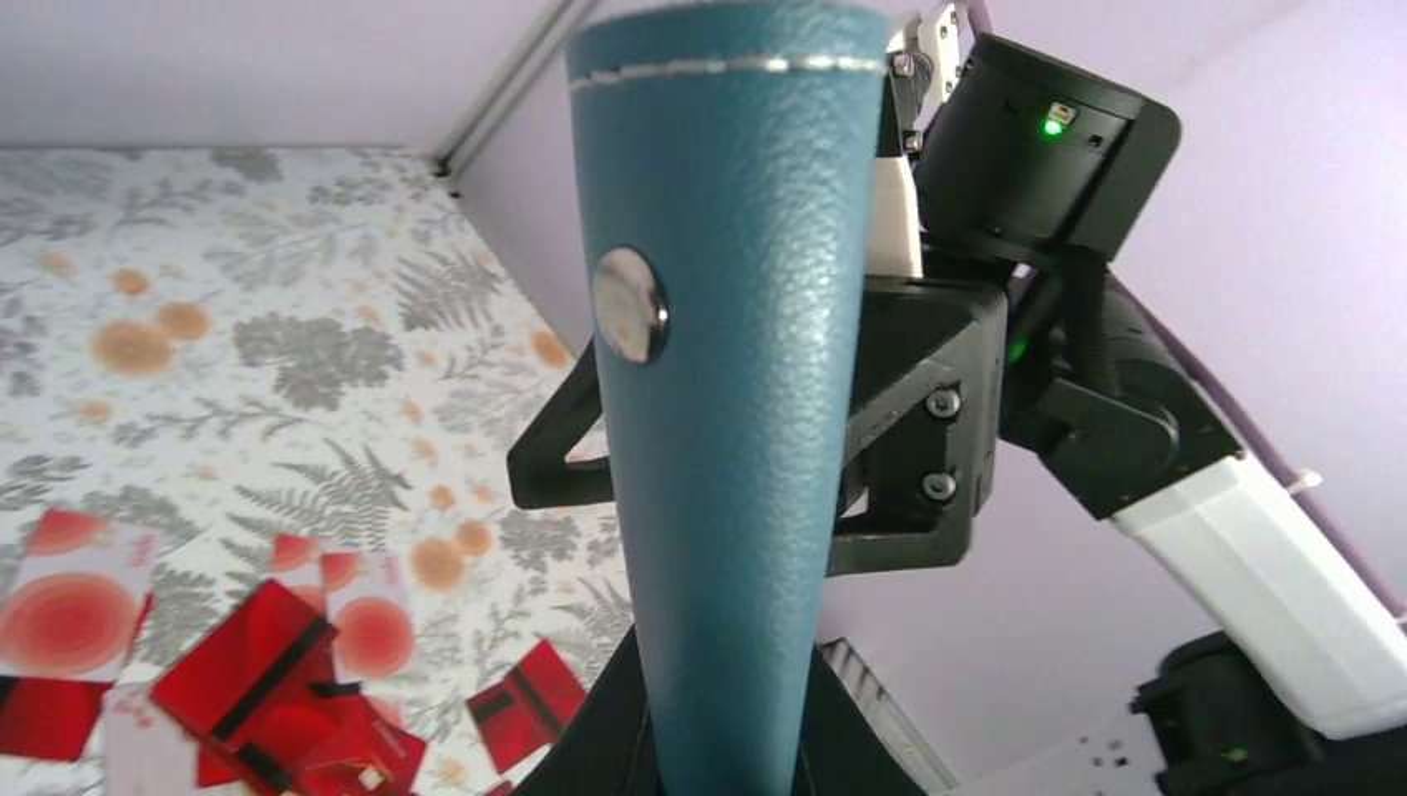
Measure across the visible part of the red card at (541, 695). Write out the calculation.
True size: about 8.5 cm
Endpoints: (485, 741), (572, 671)
Apparent size = sqrt((572 - 485)^2 + (741 - 671)^2) = 112 px
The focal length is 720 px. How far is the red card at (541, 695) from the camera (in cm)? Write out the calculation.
Depth = focal length * true size / apparent size = 720 * 8.5 / 112 = 54.6 cm
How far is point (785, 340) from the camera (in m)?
0.04
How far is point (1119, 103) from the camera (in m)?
0.21
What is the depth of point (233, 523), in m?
0.44
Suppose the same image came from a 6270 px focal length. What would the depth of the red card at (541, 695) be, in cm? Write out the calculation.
Depth = focal length * true size / apparent size = 6270 * 8.5 / 112 = 475.8 cm
